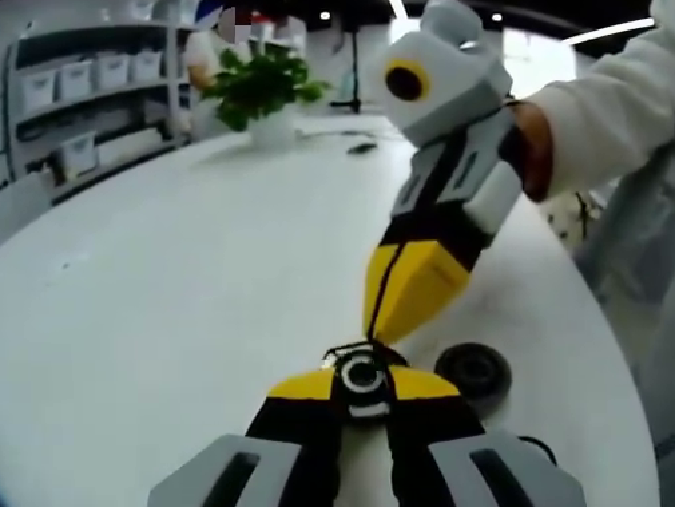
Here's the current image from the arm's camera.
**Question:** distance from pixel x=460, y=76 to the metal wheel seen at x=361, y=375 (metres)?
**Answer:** 0.157

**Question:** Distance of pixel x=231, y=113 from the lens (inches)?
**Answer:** 26.2

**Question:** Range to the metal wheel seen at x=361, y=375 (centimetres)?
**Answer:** 12.3

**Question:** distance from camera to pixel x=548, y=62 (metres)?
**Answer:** 3.221

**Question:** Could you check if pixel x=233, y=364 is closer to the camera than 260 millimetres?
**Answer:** Yes

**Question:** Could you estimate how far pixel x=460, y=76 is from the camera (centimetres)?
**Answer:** 11.7

